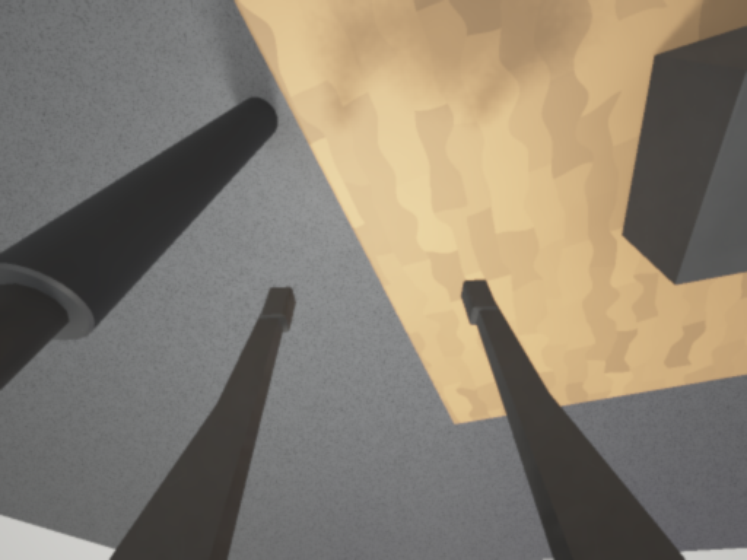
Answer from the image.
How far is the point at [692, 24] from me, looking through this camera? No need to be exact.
Approximately 165 mm
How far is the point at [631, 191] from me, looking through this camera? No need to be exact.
Approximately 218 mm
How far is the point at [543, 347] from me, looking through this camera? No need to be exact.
Approximately 324 mm
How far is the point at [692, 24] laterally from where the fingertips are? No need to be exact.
Right by 160 mm
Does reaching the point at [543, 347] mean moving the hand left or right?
Right
